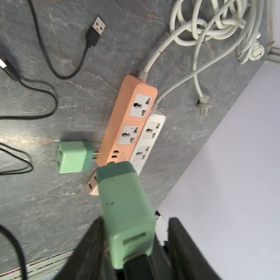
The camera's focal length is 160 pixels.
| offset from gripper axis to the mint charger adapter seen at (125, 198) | Left 0.4 cm; up 2.6 cm |
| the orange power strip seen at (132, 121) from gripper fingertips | 17.1 cm |
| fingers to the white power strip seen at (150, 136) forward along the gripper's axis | 20.6 cm |
